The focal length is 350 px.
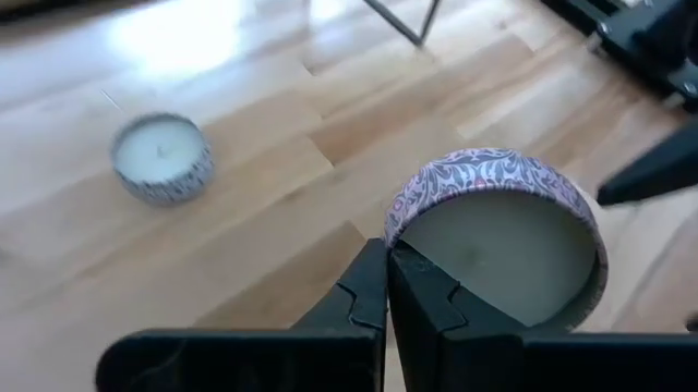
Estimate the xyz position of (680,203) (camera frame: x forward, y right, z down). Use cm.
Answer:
(32.8, 30.8, 0.4)

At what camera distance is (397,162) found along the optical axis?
0.301 meters

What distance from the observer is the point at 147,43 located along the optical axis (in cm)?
32.0

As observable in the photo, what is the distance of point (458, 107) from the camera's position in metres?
0.342

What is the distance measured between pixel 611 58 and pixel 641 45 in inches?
1.14

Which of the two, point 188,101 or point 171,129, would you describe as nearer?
point 171,129

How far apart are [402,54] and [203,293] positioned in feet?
0.957

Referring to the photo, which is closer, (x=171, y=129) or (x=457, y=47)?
(x=171, y=129)

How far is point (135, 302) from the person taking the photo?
0.221 meters

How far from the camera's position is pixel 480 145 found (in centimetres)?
32.4

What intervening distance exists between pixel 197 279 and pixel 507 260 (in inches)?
7.76

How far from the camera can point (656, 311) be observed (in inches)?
10.70

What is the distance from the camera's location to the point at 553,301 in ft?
0.361

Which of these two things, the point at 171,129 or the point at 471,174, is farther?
the point at 171,129

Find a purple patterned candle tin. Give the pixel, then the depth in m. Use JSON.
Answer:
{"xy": [496, 233], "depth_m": 0.107}

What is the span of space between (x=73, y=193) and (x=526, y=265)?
0.940 feet

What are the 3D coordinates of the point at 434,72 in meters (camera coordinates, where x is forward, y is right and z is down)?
(0.360, 0.085, -0.129)

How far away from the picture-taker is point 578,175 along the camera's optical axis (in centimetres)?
32.5
